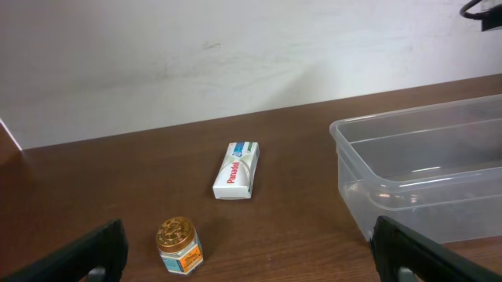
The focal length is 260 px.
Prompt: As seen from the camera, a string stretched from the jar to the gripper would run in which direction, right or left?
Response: Right.

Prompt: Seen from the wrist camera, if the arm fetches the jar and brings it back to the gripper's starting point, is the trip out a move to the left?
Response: Yes.

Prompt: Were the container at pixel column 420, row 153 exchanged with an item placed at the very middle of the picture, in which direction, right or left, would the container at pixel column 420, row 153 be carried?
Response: Left.

